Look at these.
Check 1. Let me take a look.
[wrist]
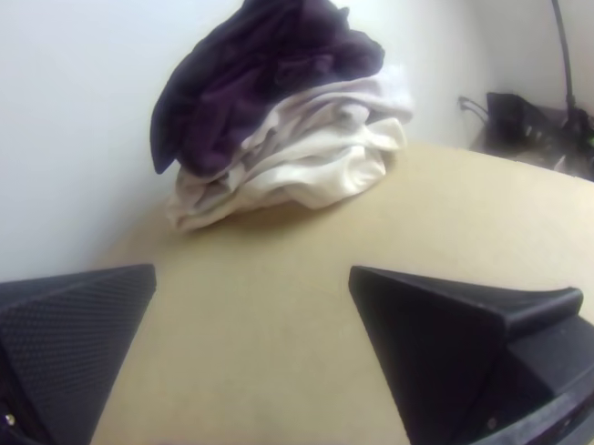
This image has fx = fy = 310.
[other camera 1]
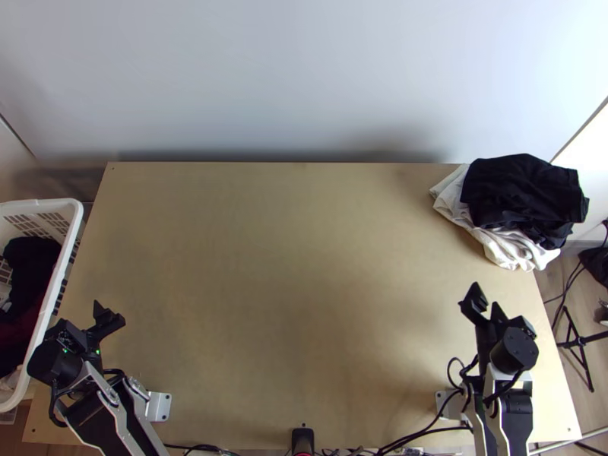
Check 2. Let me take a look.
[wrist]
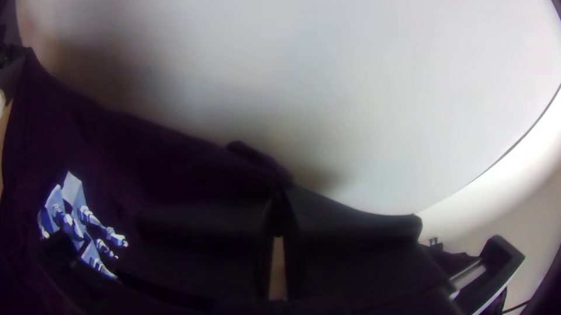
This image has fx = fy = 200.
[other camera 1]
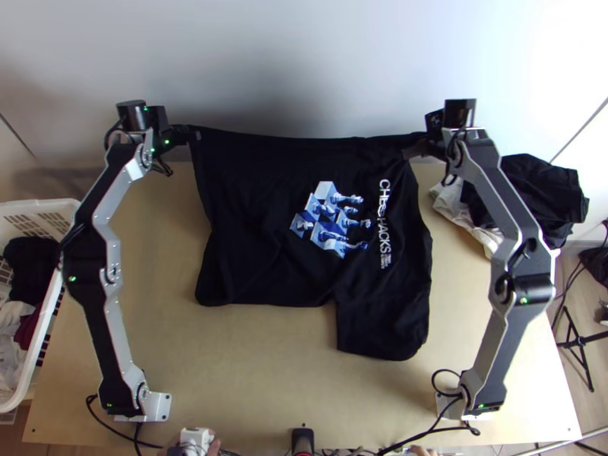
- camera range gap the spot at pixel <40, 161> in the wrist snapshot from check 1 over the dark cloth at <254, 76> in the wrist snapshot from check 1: 208 mm
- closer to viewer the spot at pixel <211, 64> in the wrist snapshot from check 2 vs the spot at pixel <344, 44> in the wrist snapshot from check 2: the spot at pixel <344, 44> in the wrist snapshot from check 2
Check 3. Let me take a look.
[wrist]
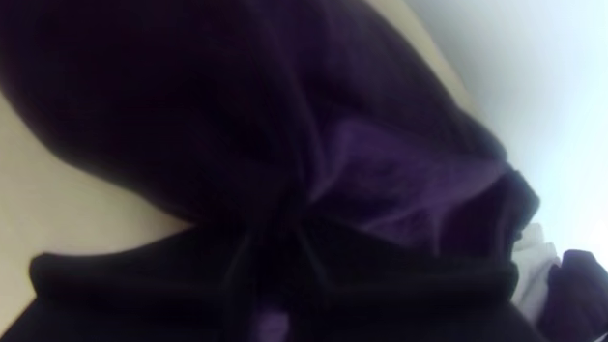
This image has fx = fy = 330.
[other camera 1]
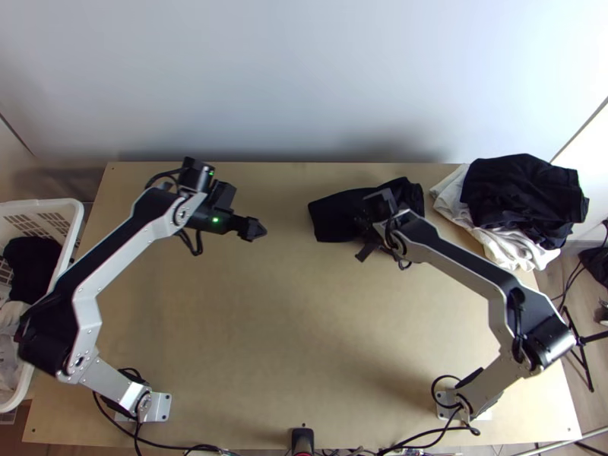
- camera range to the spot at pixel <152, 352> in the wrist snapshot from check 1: 261 mm
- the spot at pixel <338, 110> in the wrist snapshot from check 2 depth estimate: 315 mm
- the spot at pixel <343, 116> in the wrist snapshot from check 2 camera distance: 324 mm
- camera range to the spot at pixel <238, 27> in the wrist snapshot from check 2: 236 mm
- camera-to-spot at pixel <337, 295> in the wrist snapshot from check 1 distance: 220 mm
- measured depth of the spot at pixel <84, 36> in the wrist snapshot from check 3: 132 mm
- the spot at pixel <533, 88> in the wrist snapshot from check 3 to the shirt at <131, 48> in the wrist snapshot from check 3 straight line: 473 mm
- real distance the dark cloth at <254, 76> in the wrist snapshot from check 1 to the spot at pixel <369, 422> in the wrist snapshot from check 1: 277 mm
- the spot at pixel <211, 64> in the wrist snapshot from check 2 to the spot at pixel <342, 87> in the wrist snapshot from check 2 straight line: 202 mm
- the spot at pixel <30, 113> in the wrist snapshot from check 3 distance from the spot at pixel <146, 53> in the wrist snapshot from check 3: 68 mm
